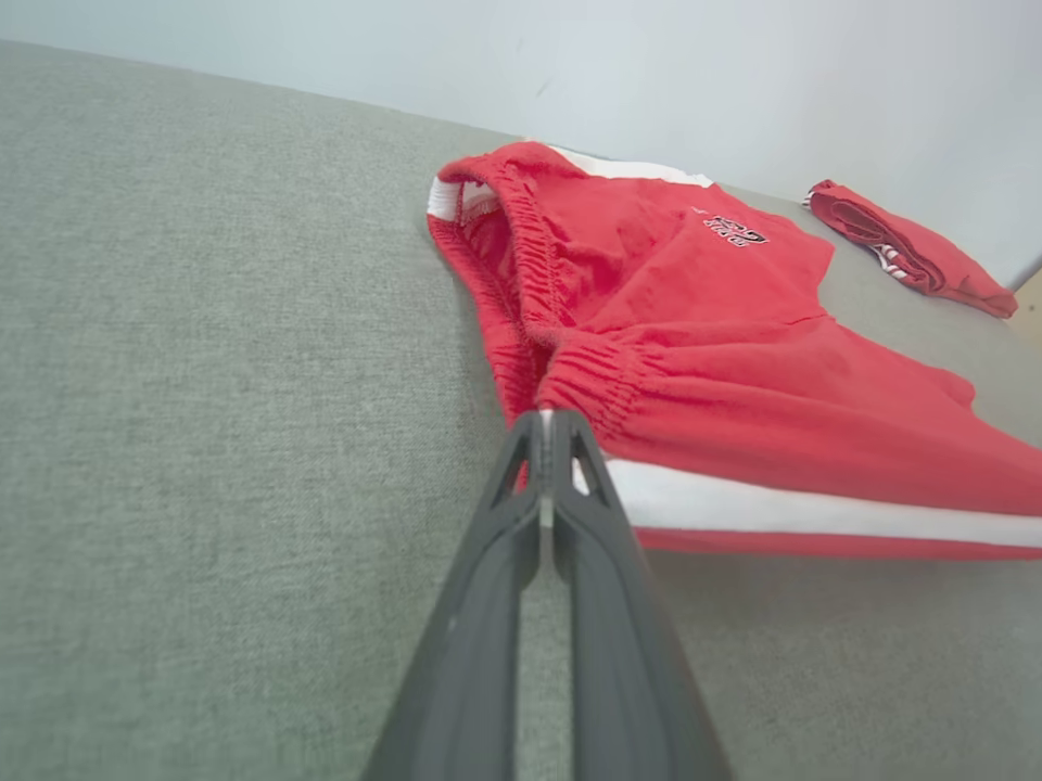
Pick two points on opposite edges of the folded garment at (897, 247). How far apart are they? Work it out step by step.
Actual span ≈ 24.6 cm
Edges: (805, 199), (1016, 309)
Apparent span = √((1016 − 805)² + (309 − 199)²) = 238 px
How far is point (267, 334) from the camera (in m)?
0.19
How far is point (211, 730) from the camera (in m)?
0.12
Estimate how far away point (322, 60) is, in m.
0.48
